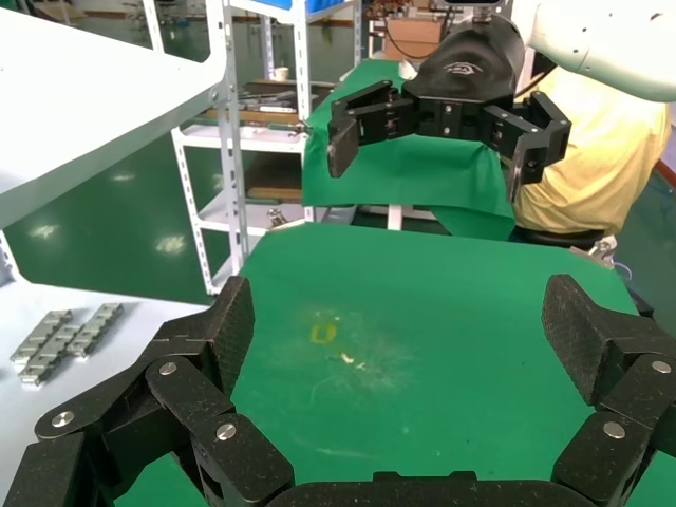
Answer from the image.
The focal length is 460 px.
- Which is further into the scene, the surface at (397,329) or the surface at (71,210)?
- It's the surface at (71,210).
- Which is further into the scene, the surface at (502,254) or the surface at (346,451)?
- It's the surface at (502,254).
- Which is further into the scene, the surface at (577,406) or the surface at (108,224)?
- It's the surface at (108,224).
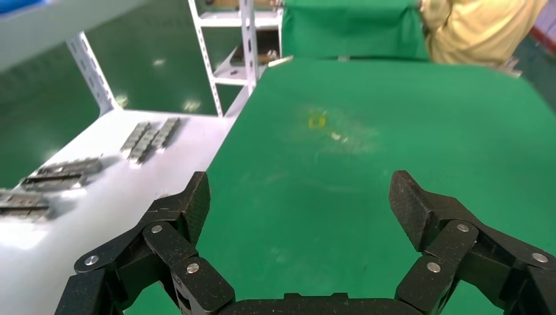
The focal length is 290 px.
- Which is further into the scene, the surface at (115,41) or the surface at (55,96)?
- It's the surface at (115,41).
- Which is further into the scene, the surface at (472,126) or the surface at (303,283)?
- It's the surface at (472,126).
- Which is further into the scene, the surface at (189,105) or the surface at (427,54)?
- It's the surface at (189,105).
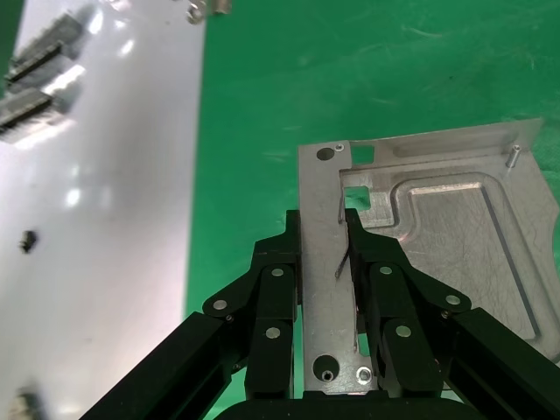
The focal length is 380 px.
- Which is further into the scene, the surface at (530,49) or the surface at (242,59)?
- It's the surface at (242,59).
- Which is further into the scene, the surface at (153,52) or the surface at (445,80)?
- It's the surface at (153,52).
